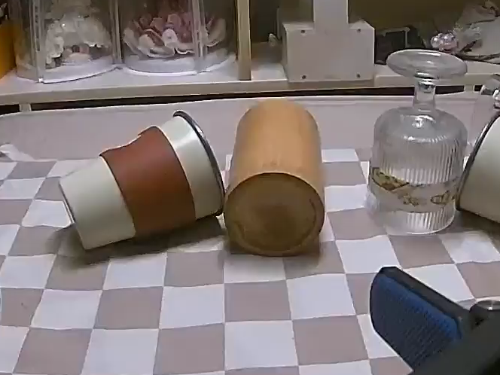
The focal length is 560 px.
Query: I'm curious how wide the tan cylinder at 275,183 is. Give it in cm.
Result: 6.2 cm
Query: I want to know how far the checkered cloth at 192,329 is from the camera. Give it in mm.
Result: 318 mm
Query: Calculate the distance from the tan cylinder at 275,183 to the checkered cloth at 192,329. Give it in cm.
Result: 10.7 cm
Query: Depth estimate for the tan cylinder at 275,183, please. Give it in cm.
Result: 35.7 cm
